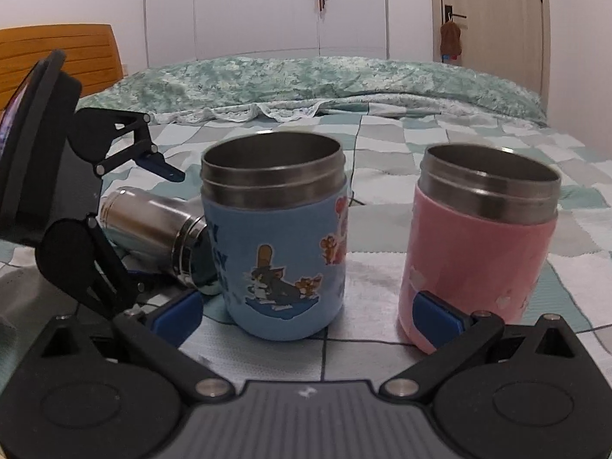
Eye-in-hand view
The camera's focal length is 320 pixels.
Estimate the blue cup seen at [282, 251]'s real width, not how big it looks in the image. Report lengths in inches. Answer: ~2.9 in
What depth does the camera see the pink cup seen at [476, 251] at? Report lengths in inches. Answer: ~5.2 in
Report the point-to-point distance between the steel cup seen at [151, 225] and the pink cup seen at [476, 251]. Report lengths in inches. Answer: ~8.9 in
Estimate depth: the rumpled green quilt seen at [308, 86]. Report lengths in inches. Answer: ~36.1 in
